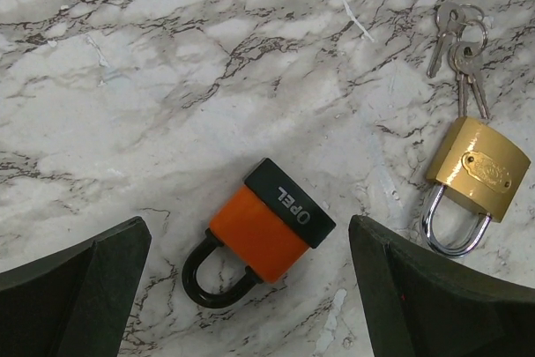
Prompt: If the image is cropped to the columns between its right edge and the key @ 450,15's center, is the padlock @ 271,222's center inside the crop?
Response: No

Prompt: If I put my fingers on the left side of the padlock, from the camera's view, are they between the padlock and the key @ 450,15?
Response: No

